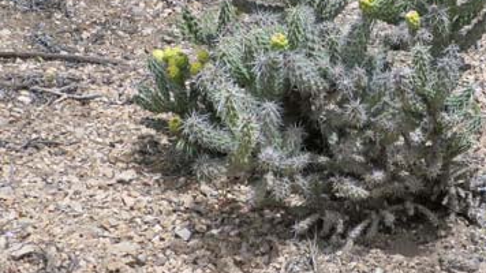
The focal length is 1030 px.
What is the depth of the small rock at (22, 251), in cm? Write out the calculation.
Opposite edges: (11, 257), (36, 246)
Physical span ≈ 9.0 cm
Span in the image = √((36 − 11)² + (257 − 246)²) = 27 px
Depth = focal length × physical span / span in the image = 1030 × 9.0 / 27 = 343.3 cm
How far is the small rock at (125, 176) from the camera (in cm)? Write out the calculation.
Opposite edges: (116, 182), (135, 172)
Physical span ≈ 8.3 cm
Span in the image = √((135 − 116)² + (182 − 172)²) = 21 px
Depth = focal length × physical span / span in the image = 1030 × 8.3 / 21 = 407.1 cm
